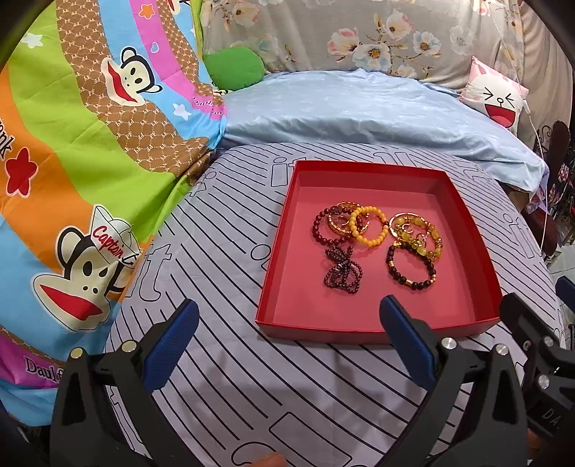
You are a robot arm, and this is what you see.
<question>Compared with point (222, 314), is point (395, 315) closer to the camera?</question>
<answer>Yes</answer>
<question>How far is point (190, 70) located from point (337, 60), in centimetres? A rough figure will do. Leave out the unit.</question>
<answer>82</answer>
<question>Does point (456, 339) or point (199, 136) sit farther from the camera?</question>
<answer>point (199, 136)</answer>
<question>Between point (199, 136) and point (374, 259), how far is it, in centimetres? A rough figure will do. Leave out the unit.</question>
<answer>47</answer>
